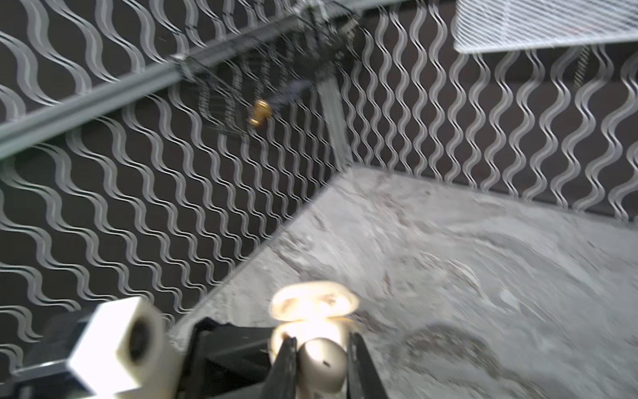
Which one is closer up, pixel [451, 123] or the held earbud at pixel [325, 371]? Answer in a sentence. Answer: Of pixel [451, 123] and the held earbud at pixel [325, 371], the lower depth value goes to the held earbud at pixel [325, 371].
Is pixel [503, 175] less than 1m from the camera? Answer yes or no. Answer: yes
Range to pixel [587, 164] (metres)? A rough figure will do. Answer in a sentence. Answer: The camera is separated from pixel [587, 164] by 0.48m.
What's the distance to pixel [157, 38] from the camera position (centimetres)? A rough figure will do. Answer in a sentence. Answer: Along the camera's viewing axis, pixel [157, 38] is 45cm out.
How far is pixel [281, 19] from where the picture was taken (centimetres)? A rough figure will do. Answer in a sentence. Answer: Seen from the camera, pixel [281, 19] lies at a depth of 59cm.
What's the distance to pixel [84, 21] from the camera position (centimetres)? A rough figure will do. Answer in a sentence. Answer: Seen from the camera, pixel [84, 21] lies at a depth of 38cm.
